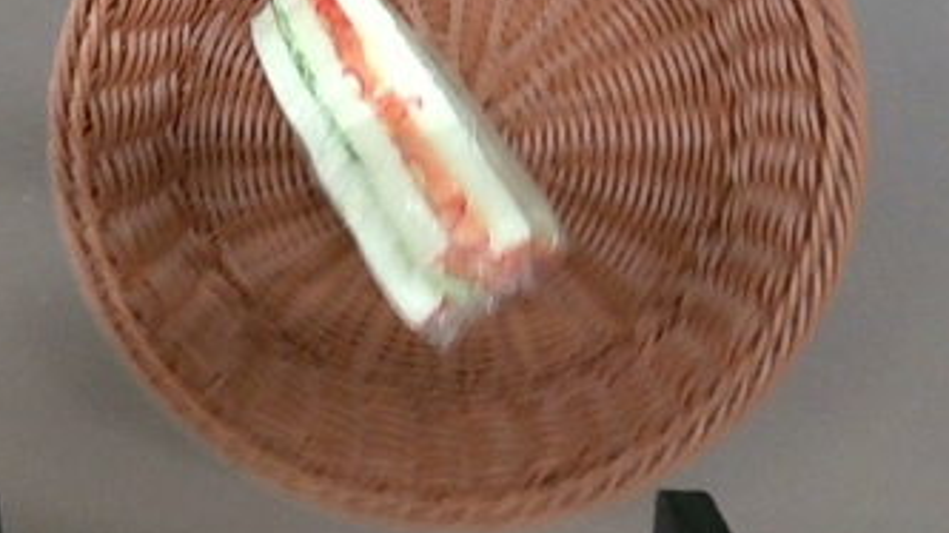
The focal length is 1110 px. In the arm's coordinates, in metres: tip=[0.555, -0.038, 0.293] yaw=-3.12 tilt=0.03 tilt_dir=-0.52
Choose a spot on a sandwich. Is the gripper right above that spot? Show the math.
Sandwich: at (397, 169)
Going straight down, the gripper lands at: (392, 237)
Gap right in the picture ≈ 0.001 m
Gap up in the picture ≈ 0.019 m
Picture right, in the arm's axes = (cos(yaw), sin(yaw)) = (cos(-3.12), sin(-3.12)) = (-1.000, -0.022)
Picture up, in the arm's axes = (-sin(yaw), cos(yaw)) = (0.022, -1.000)
Move = gap right × picture right + gap up × picture up = 0.001 × (-1.000, -0.022) + 0.019 × (0.022, -1.000) = (-0.001, -0.019) m
New position = tip + move = (0.555, -0.038) + (-0.001, -0.019) = (0.554, -0.057) m
Distance to move = √((-0.001)² + (-0.019)²) = 0.019 m
Lined up (within 0.02 m)? 0.019 < 0.02, so yes
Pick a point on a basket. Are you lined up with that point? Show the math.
Basket: at (696, 84)
Going straight down, the gripper lands at: (392, 237)
Gap right in the picture ≈ 0.115 m
Gap up in the picture ≈ 0.037 m
Picture right, in the arm's axes = (cos(yaw), sin(yaw)) = (cos(-3.12), sin(-3.12)) = (-1.000, -0.022)
Picture up, in the arm's axes = (-sin(yaw), cos(yaw)) = (0.022, -1.000)
Move = gap right × picture right + gap up × picture up = 0.115 × (-1.000, -0.022) + 0.037 × (0.022, -1.000) = (-0.114, -0.040) m
New position = tip + move = (0.555, -0.038) + (-0.114, -0.040) = (0.441, -0.078) m
Distance to move = √((-0.114)² + (-0.040)²) = 0.121 m
Lined up (within 0.02 m)? 0.121 ≥ 0.02, so no
